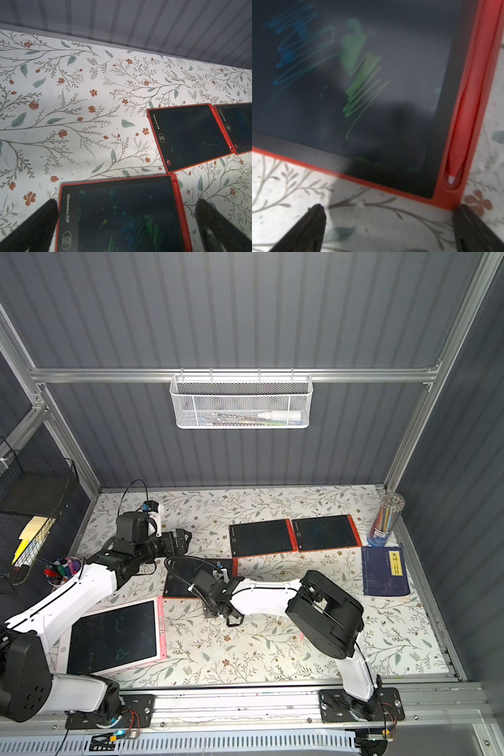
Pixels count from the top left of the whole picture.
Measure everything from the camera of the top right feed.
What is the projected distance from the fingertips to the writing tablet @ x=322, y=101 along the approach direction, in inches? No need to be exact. 1 in
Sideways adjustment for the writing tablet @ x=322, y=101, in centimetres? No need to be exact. left by 4 cm
